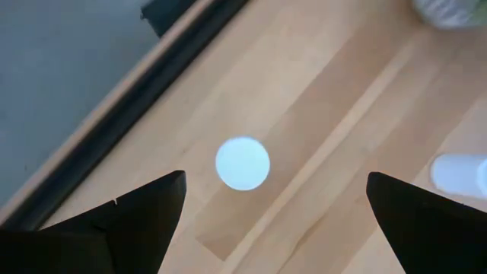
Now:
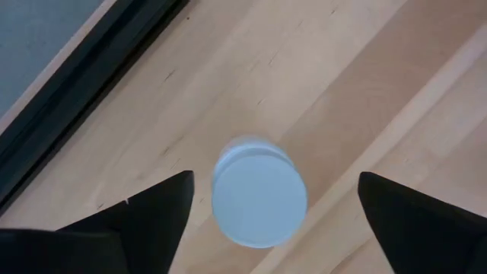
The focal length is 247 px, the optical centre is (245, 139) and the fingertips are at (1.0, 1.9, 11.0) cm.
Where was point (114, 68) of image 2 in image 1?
[150, 97]
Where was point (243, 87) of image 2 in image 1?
[232, 109]
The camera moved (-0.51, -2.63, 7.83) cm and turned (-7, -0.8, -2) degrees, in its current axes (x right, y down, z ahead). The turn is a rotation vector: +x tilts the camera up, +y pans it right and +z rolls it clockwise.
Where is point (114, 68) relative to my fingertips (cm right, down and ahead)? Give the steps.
Match in image 1: (150, 97)
Lens distortion: small
With the camera's turn undone = (150, 97) rotated by (7, 0.8, 2) degrees = (153, 62)
Disparity in x = 153 - 114 = 39 px
Pixels from centre = 153 - 245 = -92 px
Depth = (focal length * move right - pixels from centre * move ahead) / disparity = (247 * (-0.51) - (-92) * 7.83) / 39 = (-125.97 - (-720.36)) / 39 = 594.39 / 39 = 15.2 cm
Right of the camera = (x - centre x) * depth / focal length = (114 - 245) * 15.2 / 247 = -8.1 cm
Down from the camera = (y - centre y) * depth / focal length = (68 - 139) * 15.2 / 247 = -4.4 cm
Offset = (right, down, depth) - fingertips = (-8.1, -4.4, 15.2) - (1.0, 1.9, 11.0) = (-9.1, -6.3, 4.2) cm
Between the fingers? no
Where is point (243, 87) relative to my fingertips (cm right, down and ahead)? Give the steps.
Match in image 1: (232, 109)
Lens distortion: small
With the camera's turn undone = (232, 109) rotated by (7, 0.8, 2) degrees = (237, 77)
Disparity in y = 77 - 87 = -10 px
Pixels from centre = 77 - 139 = -62 px
Depth = (focal length * move down - pixels from centre * move ahead) / disparity = (247 * (-2.63) - (-62) * 7.83) / (-10) = (-649.61 - (-485.46)) / (-10) = -164.15 / (-10) = 16.4 cm
Right of the camera = (x - centre x) * depth / focal length = (243 - 245) * 16.4 / 247 = -0.1 cm
Down from the camera = (y - centre y) * depth / focal length = (87 - 139) * 16.4 / 247 = -3.5 cm
Offset = (right, down, depth) - fingertips = (-0.1, -3.5, 16.4) - (1.0, 1.9, 11.0) = (-1.1, -5.4, 5.4) cm
Between the fingers? no
